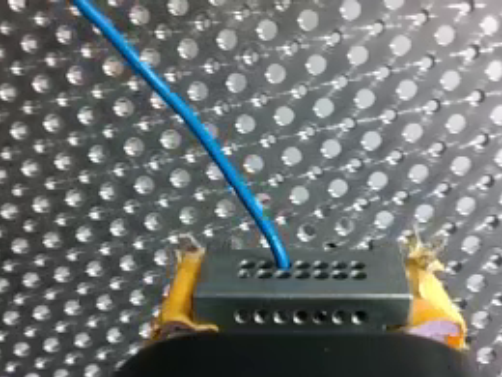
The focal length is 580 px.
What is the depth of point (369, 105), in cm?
27.3
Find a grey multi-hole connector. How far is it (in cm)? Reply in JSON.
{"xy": [342, 289], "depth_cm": 11.4}
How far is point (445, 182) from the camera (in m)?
0.279
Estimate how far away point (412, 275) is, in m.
0.125
